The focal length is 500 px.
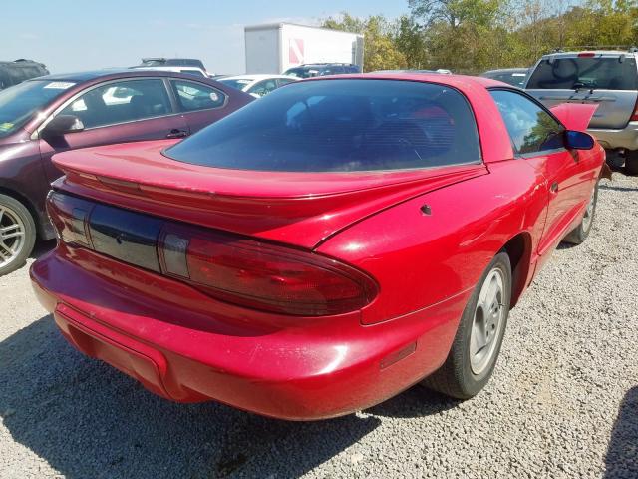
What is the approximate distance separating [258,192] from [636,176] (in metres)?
7.46

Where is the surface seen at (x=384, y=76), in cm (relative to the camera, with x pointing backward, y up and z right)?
(-278, 90, 36)

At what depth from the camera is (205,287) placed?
1.66 metres

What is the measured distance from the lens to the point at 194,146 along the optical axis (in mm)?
2443

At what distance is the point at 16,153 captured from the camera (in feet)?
13.0

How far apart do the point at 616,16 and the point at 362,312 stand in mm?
34290

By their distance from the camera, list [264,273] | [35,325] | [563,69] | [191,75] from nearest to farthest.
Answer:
[264,273], [35,325], [191,75], [563,69]

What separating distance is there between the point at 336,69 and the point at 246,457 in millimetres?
16763

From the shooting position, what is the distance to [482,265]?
200 centimetres

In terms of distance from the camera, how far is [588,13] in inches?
1188

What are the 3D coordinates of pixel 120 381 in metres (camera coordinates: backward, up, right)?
(-2.50, -0.71, -0.99)

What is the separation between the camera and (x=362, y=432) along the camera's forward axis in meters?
2.13

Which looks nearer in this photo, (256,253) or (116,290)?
(256,253)

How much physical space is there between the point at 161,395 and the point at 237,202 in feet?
2.59

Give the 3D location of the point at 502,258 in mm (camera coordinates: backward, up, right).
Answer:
(-2287, -89, 837)

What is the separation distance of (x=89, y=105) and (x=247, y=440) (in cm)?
361

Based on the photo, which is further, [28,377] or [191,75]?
[191,75]

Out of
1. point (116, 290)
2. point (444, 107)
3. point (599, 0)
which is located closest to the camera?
point (116, 290)

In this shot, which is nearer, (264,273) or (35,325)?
(264,273)

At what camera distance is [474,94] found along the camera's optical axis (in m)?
2.50

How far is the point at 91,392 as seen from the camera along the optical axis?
2.43 meters

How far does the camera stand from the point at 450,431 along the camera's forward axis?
2.13 m

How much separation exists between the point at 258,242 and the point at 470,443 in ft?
4.13
